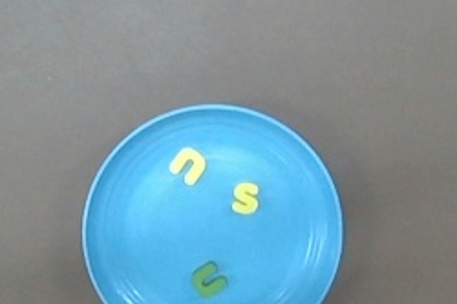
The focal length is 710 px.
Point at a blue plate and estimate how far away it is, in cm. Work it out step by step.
Pixel: (214, 213)
Endpoints: (83, 232), (340, 232)
Apparent span = 340 − 83 = 257 px
Physical span ≈ 19.6 cm
Distance from the camera = focal length × physical span ÷ apparent span = 710 × 19.6 ÷ 257 = 54.1 cm
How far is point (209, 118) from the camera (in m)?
0.531
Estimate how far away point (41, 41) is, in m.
0.533
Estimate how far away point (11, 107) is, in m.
0.541
